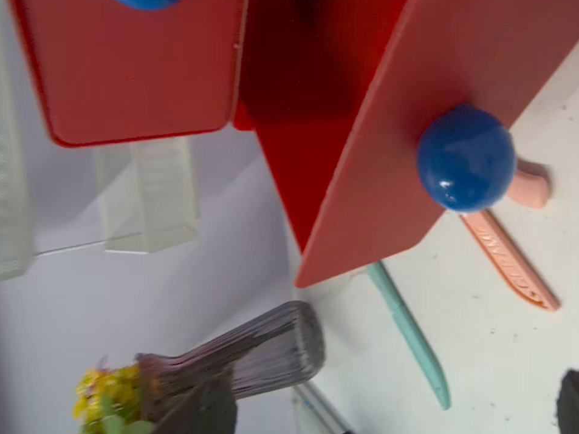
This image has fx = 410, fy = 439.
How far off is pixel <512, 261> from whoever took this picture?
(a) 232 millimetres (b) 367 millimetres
(a)
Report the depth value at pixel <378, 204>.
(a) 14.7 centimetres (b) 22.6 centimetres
(a)
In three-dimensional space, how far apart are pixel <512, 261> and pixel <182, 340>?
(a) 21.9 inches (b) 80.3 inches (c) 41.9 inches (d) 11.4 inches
(a)
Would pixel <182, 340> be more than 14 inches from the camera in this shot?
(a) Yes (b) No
(a)
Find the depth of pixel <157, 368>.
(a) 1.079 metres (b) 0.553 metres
(b)
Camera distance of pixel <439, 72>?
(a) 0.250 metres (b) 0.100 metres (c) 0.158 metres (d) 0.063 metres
(b)
